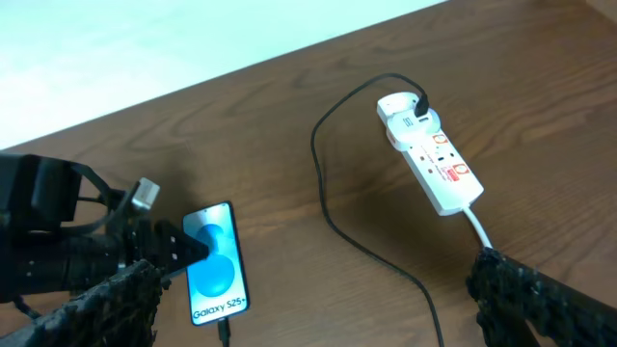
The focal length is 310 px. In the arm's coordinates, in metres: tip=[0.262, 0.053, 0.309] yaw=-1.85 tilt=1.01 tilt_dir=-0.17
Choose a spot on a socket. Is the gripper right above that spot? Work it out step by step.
Socket: at (435, 153)
Where the gripper would land: below the image
Offset right in the image ≈ 0.135 m
Offset up in the image ≈ 0.238 m
Image right, in the arm's axes = (cos(yaw), sin(yaw)) = (cos(-1.85), sin(-1.85)) = (-0.276, -0.961)
Image up, in the arm's axes = (-sin(yaw), cos(yaw)) = (0.961, -0.276)
Move = offset right × image right + offset up × image up = 0.135 × (-0.276, -0.961) + 0.238 × (0.961, -0.276) = (0.191, -0.195) m
Goal = tip + move = (0.262, 0.053) + (0.191, -0.195) = (0.453, -0.142) m
Length of the move = √(0.191² + (-0.195)²) = 0.273 m
Lined up (within 0.02 m)? 0.273 ≥ 0.02, so no
